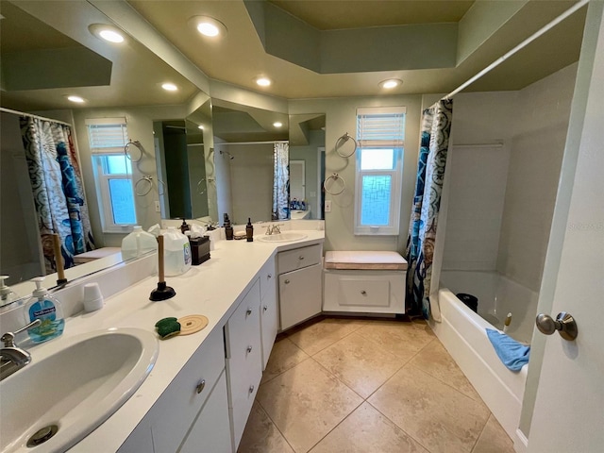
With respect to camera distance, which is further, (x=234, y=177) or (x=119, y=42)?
(x=234, y=177)

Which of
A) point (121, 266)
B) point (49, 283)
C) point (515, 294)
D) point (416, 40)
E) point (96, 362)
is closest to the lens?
point (96, 362)

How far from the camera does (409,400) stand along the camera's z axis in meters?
1.48

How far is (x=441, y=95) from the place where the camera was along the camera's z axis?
2.22 meters

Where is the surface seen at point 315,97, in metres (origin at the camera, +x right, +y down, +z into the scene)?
(0.13, -1.23, 2.31)

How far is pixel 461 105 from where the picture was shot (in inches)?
89.0

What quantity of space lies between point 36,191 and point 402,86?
241 centimetres

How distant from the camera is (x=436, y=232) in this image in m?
2.04

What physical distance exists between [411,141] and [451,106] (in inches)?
18.2

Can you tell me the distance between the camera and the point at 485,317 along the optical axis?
2.29 m

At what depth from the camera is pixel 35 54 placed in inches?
31.5

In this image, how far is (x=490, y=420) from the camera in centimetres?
136

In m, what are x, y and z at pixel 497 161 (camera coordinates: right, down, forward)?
(1.89, -0.62, 2.33)

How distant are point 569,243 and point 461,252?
198 cm

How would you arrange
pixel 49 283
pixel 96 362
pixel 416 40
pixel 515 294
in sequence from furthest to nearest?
pixel 515 294 > pixel 416 40 > pixel 49 283 > pixel 96 362

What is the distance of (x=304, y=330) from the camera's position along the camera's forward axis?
86.4 inches

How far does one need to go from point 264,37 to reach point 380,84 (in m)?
1.05

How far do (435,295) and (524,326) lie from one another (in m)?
0.74

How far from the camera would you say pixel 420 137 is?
7.35ft

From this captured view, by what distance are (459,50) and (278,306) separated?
89.9 inches

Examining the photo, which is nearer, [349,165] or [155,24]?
[155,24]

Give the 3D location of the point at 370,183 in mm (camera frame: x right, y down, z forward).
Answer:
(694, -435, 2447)
